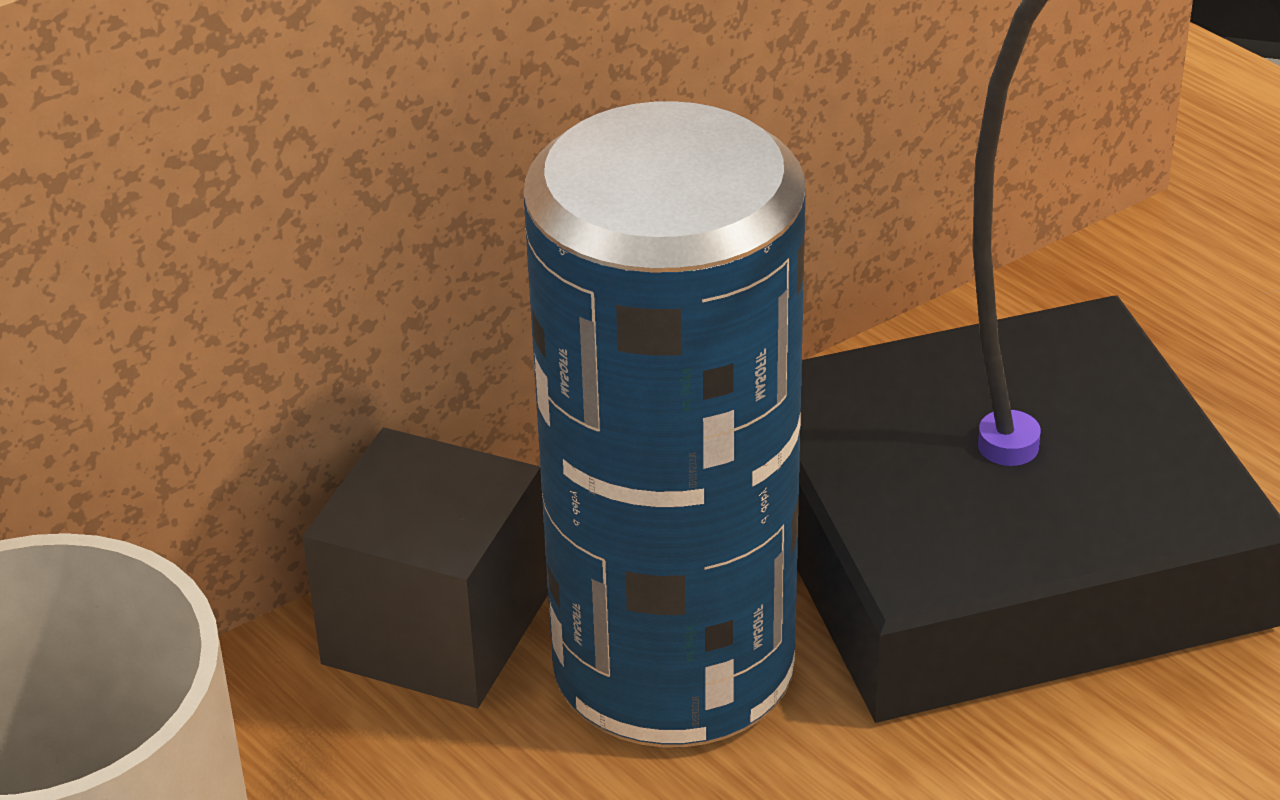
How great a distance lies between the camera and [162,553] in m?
0.555

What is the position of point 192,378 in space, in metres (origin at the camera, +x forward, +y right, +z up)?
(0.534, -0.093, 0.004)

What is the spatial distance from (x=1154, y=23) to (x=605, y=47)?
7.05 inches

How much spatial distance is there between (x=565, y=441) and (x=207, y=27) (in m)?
0.105

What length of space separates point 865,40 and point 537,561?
145 millimetres

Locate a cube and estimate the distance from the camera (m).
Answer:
(428, 566), 0.538 m

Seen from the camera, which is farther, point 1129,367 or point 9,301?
point 1129,367

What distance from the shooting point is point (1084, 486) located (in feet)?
1.854

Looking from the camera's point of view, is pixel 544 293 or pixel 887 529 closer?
pixel 544 293

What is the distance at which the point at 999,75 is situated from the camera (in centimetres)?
48.6

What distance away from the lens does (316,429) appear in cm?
56.2

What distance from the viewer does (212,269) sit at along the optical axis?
1.712ft

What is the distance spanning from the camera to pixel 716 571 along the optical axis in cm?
51.3

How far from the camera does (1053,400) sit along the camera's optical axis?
1.930 ft

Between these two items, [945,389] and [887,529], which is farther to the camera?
[945,389]

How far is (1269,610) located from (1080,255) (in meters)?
0.146

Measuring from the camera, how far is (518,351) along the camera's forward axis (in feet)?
1.926

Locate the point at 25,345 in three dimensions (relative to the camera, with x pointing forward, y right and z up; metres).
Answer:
(0.504, -0.121, 0.011)
